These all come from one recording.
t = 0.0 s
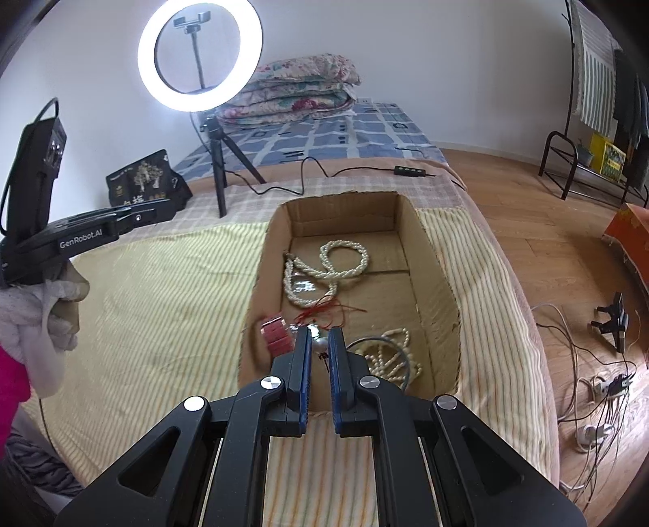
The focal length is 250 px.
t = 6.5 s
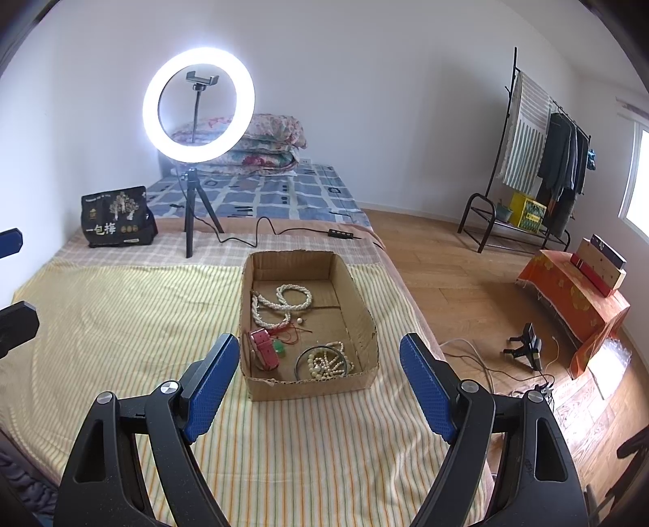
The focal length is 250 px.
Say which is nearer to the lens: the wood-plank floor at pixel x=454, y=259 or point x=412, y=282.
point x=412, y=282

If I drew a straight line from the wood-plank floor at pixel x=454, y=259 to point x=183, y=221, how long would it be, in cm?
146.2

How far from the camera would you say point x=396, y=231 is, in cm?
162.3

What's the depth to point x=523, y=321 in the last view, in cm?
97.0

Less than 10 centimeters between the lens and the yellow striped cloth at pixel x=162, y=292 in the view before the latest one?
no

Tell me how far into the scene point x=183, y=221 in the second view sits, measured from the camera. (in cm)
65.5

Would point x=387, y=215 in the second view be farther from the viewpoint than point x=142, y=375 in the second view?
yes

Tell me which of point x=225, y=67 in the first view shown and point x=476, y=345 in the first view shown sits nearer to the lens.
point x=476, y=345 in the first view shown

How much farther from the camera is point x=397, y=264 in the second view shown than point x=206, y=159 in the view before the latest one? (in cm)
45.1

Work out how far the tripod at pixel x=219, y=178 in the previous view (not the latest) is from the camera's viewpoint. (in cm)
44.0

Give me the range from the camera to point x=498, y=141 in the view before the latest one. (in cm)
127.9

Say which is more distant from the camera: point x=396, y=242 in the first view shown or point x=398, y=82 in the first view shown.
point x=398, y=82 in the first view shown

